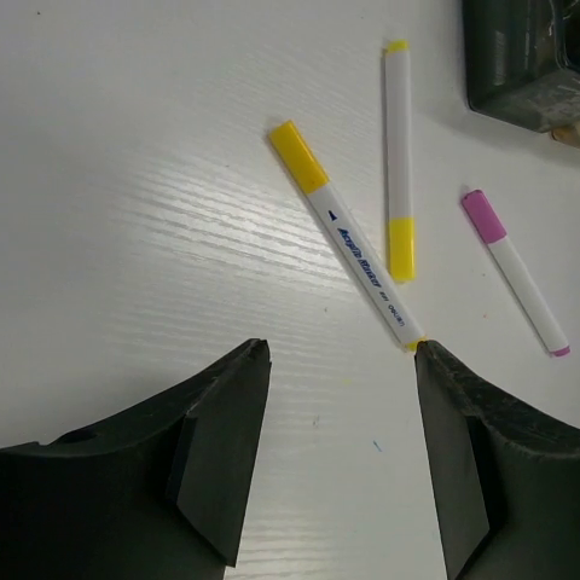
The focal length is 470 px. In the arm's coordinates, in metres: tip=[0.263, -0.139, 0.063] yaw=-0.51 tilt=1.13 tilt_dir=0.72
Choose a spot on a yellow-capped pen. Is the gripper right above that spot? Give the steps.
Yellow-capped pen: pixel (398, 51)
Going straight down, the gripper lands at: (268, 351)
Offset right in the picture ~ 0.061 m
Offset up in the picture ~ 0.150 m
Picture right, in the arm's axes = (cos(yaw), sin(yaw)) = (cos(-0.51), sin(-0.51)) = (0.873, -0.488)
Picture up, in the arm's axes = (-sin(yaw), cos(yaw)) = (0.488, 0.873)
Move = offset right * picture right + offset up * picture up = 0.061 * (0.873, -0.488) + 0.150 * (0.488, 0.873) = (0.126, 0.101) m
Goal = tip + move = (0.263, -0.139) + (0.126, 0.101) = (0.389, -0.038) m
Length of the move = sqrt(0.126**2 + 0.101**2) = 0.161 m
Lined up (within 0.02 m)? 0.161 >= 0.02, so no
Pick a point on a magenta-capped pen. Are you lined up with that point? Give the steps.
Magenta-capped pen: pixel (475, 204)
Going straight down, the gripper lands at: (268, 351)
Offset right in the picture ~ 0.118 m
Offset up in the picture ~ 0.081 m
Picture right, in the arm's axes = (cos(yaw), sin(yaw)) = (cos(-0.51), sin(-0.51)) = (0.873, -0.488)
Picture up, in the arm's axes = (-sin(yaw), cos(yaw)) = (0.488, 0.873)
Move = offset right * picture right + offset up * picture up = 0.118 * (0.873, -0.488) + 0.081 * (0.488, 0.873) = (0.143, 0.013) m
Goal = tip + move = (0.263, -0.139) + (0.143, 0.013) = (0.406, -0.126) m
Length of the move = sqrt(0.143**2 + 0.013**2) = 0.144 m
Lined up (within 0.02 m)? 0.144 >= 0.02, so no
